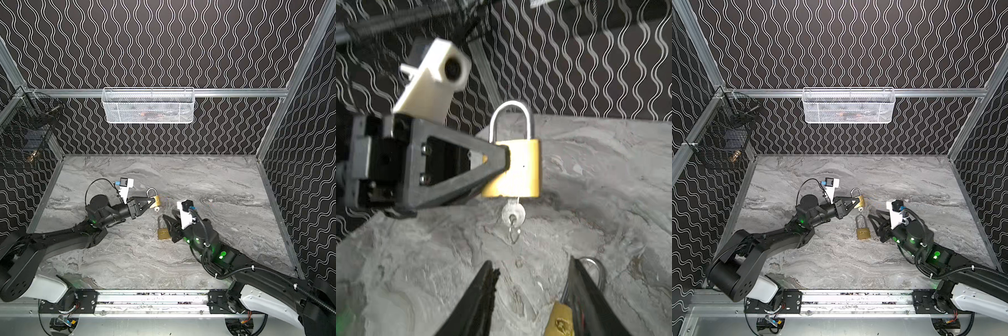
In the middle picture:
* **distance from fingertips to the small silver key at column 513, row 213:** 4.9 centimeters.
